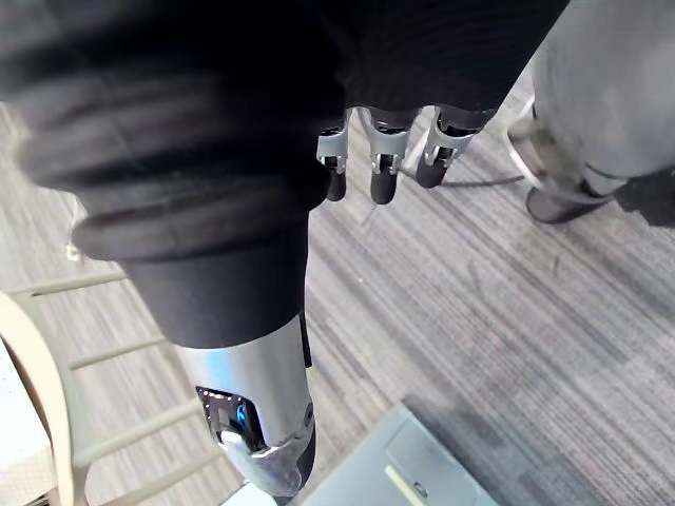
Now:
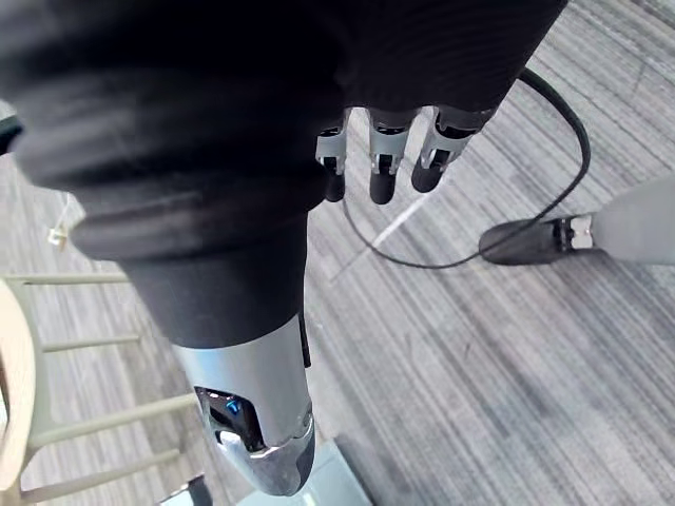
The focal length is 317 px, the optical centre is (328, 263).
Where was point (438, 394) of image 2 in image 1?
[523, 328]
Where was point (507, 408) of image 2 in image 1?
[623, 327]
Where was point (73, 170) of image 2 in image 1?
on the gripper
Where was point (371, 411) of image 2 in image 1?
[441, 363]
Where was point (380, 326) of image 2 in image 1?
[433, 263]
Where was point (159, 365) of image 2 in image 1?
hidden
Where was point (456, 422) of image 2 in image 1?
[553, 357]
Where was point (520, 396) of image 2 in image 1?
[639, 309]
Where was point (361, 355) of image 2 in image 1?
[416, 302]
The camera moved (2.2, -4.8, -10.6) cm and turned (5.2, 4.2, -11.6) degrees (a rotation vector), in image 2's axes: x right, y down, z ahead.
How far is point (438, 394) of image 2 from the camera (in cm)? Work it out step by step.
Match in image 1: (523, 328)
Lens distortion: small
Corrected for the turn = (523, 328) rotated by (-5.2, -4.2, 11.6) degrees = (478, 391)
Disparity in x = 478 - 438 = 40 px
Pixels from centre = 478 - 328 = 150 px
Depth = (focal length * move right - pixels from centre * move ahead) / disparity = (317 * 2.2 - 150 * (-10.6)) / 40 = (697.4 - (-1590)) / 40 = 2287.4 / 40 = 57.2 cm
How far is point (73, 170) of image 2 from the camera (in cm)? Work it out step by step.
Match in image 1: it moves with the camera, so can't triangulate
Depth by eye ≈ 5.0 cm
